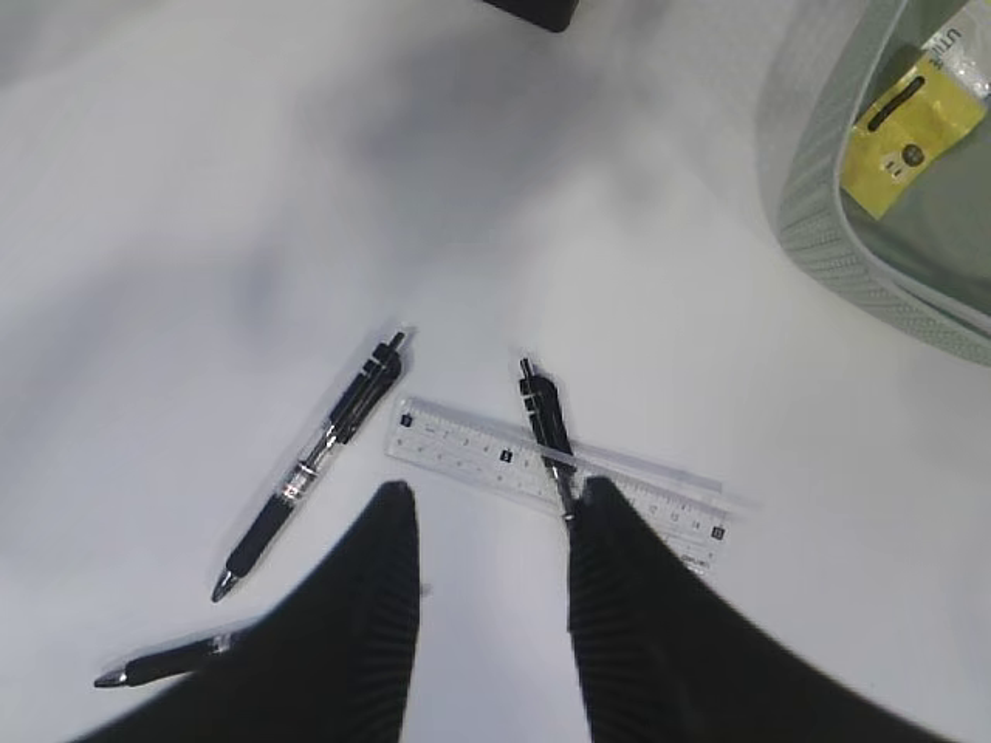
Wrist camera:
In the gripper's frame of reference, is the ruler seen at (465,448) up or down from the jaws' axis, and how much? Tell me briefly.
You'd move 4.7 in down.

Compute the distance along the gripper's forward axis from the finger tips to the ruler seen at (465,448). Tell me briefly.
8.0 in from the fingertips.

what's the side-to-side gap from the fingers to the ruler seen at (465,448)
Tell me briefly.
Something like 0.3 in left.

